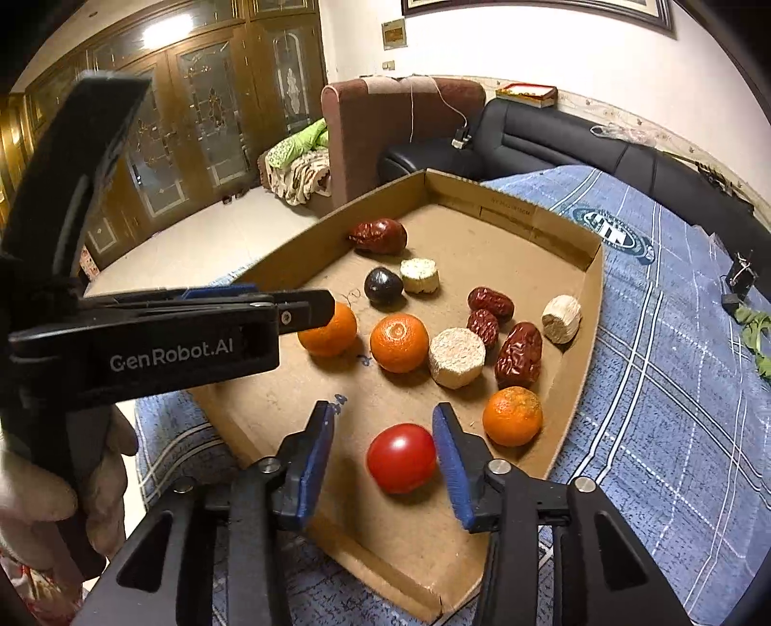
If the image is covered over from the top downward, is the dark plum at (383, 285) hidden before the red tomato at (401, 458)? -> yes
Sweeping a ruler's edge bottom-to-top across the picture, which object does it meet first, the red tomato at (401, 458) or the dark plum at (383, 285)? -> the red tomato
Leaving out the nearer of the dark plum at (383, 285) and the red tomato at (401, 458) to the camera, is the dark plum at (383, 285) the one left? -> yes
